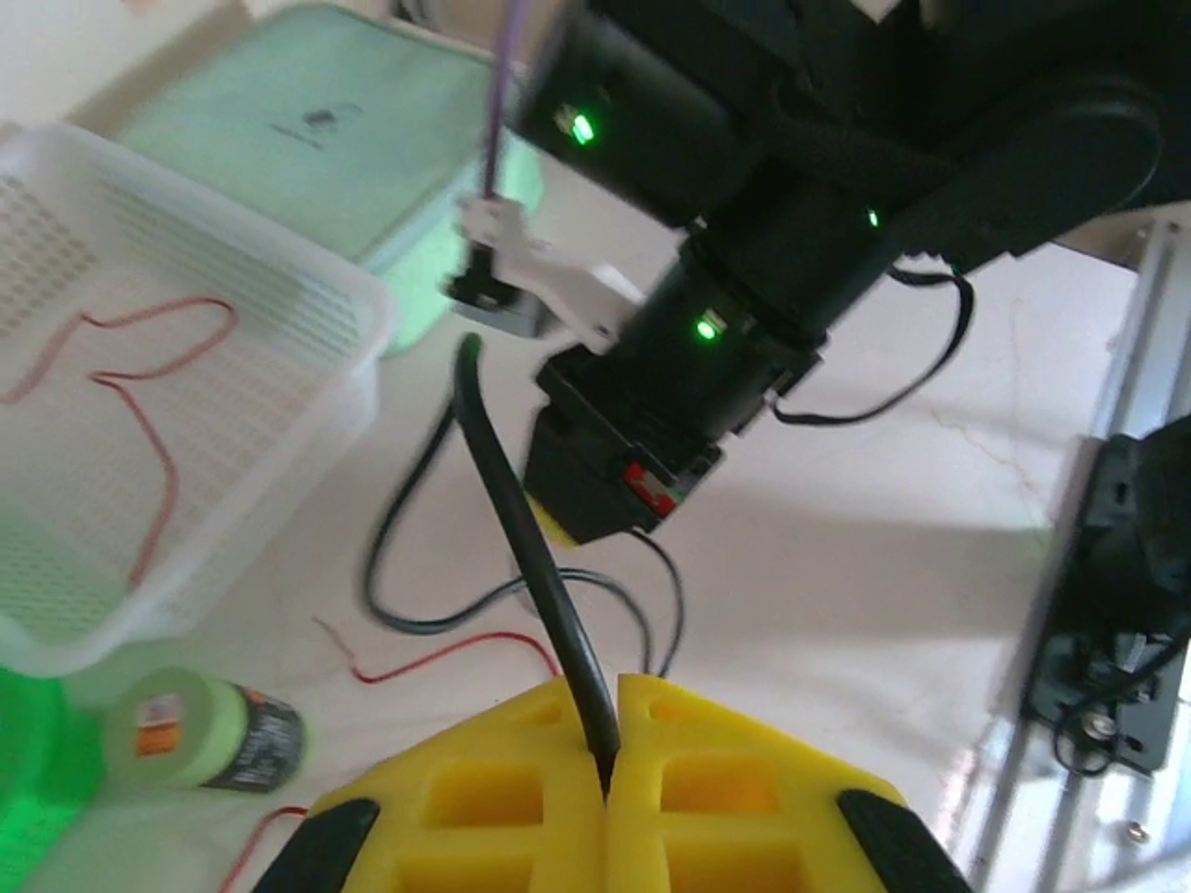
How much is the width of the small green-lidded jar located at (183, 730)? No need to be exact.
~5 cm
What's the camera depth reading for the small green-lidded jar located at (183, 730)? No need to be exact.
~31 cm
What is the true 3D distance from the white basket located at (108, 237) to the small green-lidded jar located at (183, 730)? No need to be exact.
~42 cm
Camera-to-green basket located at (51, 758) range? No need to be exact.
~33 cm
